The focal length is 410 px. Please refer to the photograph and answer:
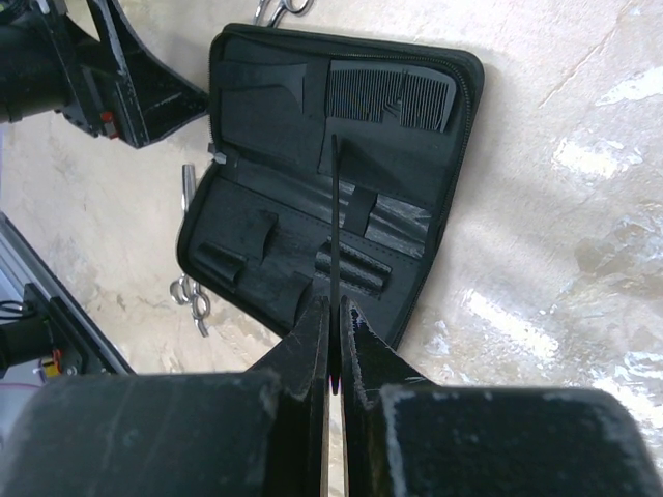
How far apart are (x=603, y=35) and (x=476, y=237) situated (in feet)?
0.384

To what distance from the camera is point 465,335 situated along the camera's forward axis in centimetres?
25.5

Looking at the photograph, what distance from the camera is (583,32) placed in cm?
20.0

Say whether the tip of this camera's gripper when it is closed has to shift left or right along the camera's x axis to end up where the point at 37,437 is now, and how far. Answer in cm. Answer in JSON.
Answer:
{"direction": "left", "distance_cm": 2.2}

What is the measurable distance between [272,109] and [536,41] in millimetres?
178

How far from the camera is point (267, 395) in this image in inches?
1.40

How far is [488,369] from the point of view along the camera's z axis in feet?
0.817

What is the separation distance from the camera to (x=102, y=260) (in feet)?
1.690

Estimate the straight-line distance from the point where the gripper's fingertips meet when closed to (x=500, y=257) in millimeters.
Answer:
130

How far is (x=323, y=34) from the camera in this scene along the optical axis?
10.54 inches

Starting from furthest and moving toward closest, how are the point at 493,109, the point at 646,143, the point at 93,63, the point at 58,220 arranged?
1. the point at 58,220
2. the point at 93,63
3. the point at 493,109
4. the point at 646,143

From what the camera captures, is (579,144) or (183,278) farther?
(183,278)

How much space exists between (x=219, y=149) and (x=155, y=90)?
0.065 metres

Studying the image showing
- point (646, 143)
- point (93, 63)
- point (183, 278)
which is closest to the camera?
point (646, 143)

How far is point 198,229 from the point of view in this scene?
353mm

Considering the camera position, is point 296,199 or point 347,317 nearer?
point 347,317

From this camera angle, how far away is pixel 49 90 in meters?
0.274

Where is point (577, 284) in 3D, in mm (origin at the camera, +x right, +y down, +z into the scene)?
(127, 16, 216)

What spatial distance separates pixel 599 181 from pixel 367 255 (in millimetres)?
138

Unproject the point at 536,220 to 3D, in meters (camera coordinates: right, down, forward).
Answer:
(0.108, -0.019, 0.223)

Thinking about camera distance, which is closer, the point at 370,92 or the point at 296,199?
the point at 370,92

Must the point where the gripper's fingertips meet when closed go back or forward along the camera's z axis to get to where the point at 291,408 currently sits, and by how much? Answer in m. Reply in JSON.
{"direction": "back", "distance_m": 0.107}

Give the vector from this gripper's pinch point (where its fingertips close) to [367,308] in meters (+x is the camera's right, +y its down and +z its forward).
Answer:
(0.020, 0.017, 0.121)

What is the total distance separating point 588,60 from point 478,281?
12.8cm

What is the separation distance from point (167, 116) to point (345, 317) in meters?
0.271

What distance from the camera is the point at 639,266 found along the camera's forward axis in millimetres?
199

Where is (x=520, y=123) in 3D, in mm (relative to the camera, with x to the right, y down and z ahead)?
(99, -72, 221)
